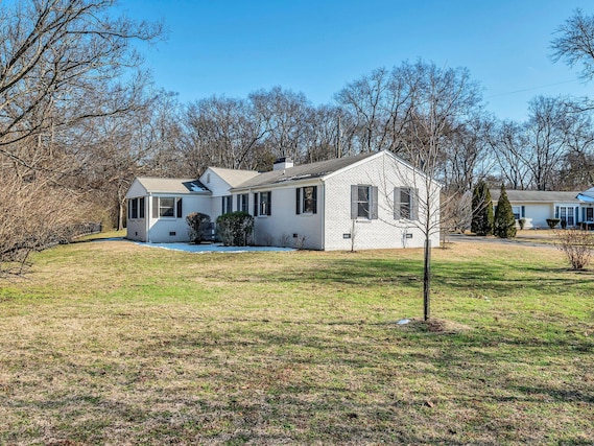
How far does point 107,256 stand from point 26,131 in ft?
28.6

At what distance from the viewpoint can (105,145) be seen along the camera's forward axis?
2083 centimetres

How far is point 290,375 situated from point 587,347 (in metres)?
3.55

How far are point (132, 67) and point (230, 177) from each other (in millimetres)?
14437

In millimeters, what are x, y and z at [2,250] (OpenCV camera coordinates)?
(-4903, 452, 7421)

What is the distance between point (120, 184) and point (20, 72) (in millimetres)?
27343

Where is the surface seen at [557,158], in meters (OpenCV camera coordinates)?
(30.35, -7.53, 52.55)

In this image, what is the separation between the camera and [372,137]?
43.0 m

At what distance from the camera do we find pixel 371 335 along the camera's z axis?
18.5 ft

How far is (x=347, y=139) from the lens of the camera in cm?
4471

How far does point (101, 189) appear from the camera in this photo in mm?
26814

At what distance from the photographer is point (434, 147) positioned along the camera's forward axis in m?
6.66

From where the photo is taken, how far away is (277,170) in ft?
78.9

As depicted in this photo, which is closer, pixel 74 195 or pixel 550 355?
pixel 550 355

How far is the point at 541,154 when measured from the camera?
53845 mm

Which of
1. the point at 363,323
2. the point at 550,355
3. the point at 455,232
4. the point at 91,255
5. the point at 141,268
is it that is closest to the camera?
the point at 550,355

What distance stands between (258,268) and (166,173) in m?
28.6

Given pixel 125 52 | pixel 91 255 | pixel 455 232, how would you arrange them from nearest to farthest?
pixel 125 52
pixel 91 255
pixel 455 232

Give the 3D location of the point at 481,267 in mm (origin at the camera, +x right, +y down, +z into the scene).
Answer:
(5314, 1292, 12971)

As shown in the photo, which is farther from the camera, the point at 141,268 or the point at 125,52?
the point at 141,268

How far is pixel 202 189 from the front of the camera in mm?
24353

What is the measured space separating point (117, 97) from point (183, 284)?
17.9ft

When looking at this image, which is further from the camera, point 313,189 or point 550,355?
point 313,189
